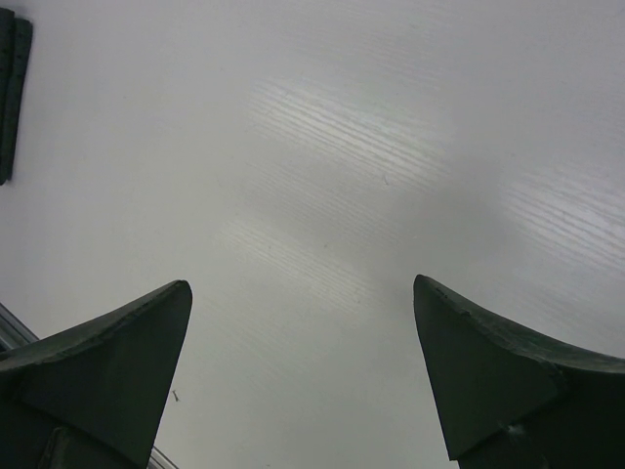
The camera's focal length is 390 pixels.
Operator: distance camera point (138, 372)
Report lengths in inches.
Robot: 4.1 inches
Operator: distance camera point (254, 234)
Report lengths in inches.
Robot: 12.8 inches
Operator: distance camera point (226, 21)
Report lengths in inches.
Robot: 12.5 inches
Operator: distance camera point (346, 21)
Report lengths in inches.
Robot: 10.9 inches
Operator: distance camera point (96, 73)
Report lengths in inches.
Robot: 15.2 inches
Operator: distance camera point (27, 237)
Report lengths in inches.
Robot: 18.2 inches
